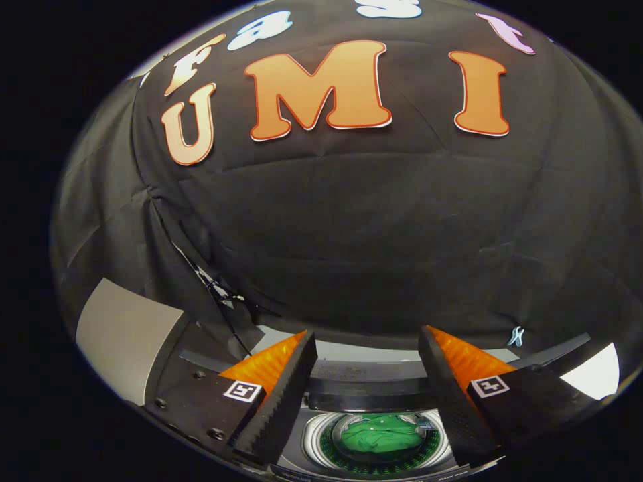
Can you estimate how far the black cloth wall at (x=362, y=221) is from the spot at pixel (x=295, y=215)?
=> Roughly 21.4 centimeters
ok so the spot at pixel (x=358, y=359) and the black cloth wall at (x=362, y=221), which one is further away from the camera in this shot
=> The spot at pixel (x=358, y=359)
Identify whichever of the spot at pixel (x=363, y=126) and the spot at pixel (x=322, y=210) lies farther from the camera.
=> The spot at pixel (x=322, y=210)
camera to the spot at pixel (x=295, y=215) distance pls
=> Roughly 69.8 centimeters
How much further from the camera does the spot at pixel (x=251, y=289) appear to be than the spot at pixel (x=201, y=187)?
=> Roughly 35.9 centimeters
